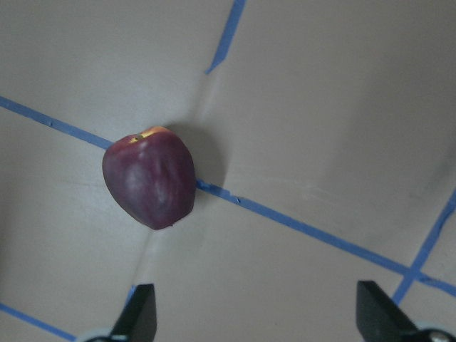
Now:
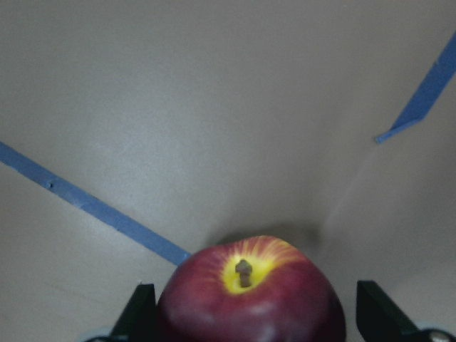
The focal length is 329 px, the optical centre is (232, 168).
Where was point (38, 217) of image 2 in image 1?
[46, 142]
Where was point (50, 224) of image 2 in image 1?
[52, 145]
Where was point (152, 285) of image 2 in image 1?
on the gripper
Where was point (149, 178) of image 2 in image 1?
[101, 112]
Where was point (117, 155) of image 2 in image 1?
[83, 101]
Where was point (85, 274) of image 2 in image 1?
[75, 171]
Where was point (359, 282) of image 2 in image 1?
on the gripper
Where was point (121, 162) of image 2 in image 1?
[85, 105]
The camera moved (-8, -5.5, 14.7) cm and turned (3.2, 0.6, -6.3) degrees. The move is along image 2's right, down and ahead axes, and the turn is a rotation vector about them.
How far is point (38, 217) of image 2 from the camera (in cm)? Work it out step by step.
Match in image 1: (46, 142)
Lens distortion: small
With the camera's turn undone = (46, 142) rotated by (-3.2, -0.6, 6.3) degrees = (45, 140)
Parallax in y = 140 - 217 = -77 px
Pixels from centre = 140 - 168 = -28 px
Depth = (focal length * move down - pixels from centre * move ahead) / parallax = (329 * (-5.5) - (-28) * 14.7) / (-77) = (-1809.5 - (-411.6)) / (-77) = -1397.9 / (-77) = 18.2 cm
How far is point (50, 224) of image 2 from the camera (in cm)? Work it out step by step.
Match in image 1: (52, 145)
Lens distortion: small
With the camera's turn undone = (52, 145) rotated by (-3.2, -0.6, 6.3) degrees = (51, 143)
Parallax in y = 143 - 224 = -81 px
Pixels from centre = 143 - 168 = -25 px
Depth = (focal length * move down - pixels from centre * move ahead) / parallax = (329 * (-5.5) - (-25) * 14.7) / (-81) = (-1809.5 - (-367.5)) / (-81) = -1442 / (-81) = 17.8 cm
